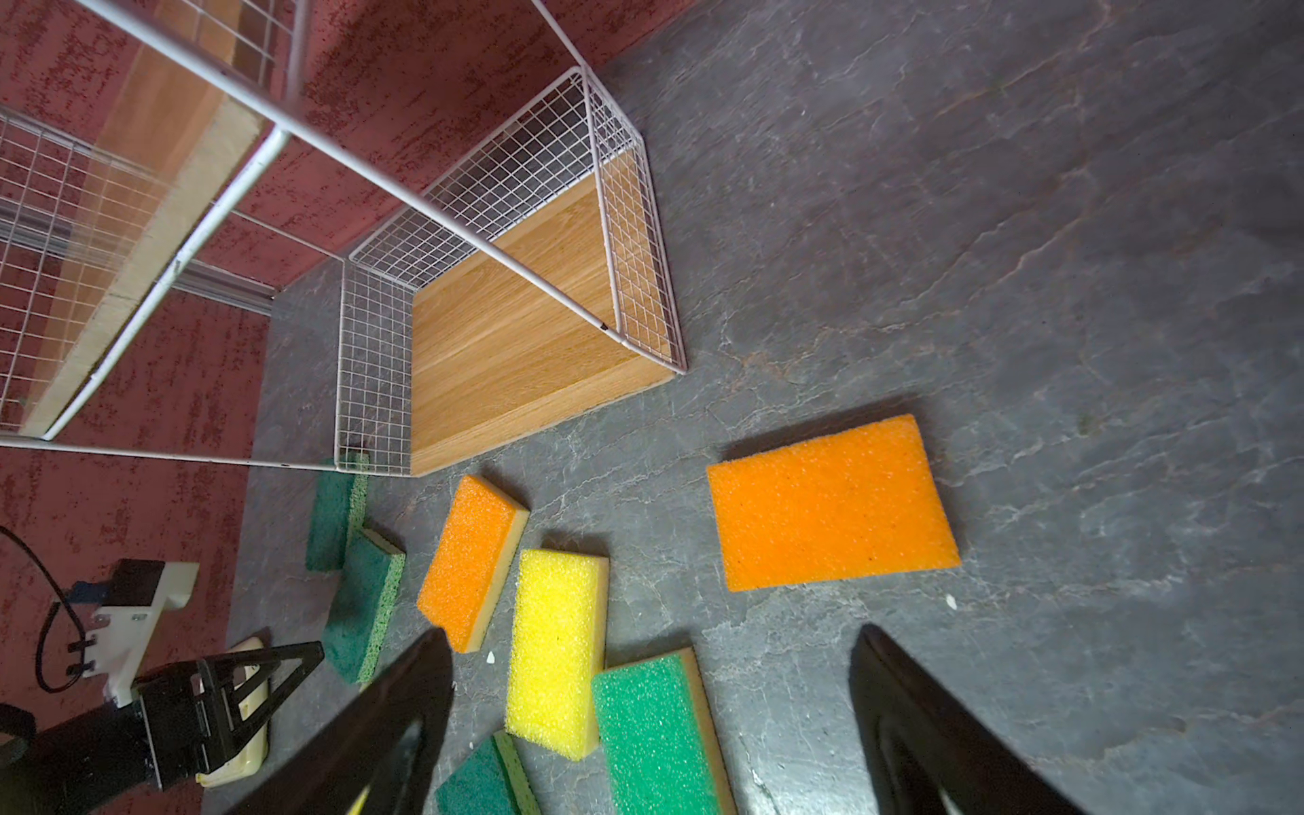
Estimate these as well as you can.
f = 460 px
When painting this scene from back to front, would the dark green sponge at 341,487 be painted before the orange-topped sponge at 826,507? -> yes
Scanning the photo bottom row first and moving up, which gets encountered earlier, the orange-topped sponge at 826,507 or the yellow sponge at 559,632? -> the yellow sponge
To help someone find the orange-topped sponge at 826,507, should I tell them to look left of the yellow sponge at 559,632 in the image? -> no
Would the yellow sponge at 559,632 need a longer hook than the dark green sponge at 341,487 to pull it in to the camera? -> no
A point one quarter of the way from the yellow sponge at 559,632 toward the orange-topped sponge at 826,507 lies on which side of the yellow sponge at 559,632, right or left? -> right
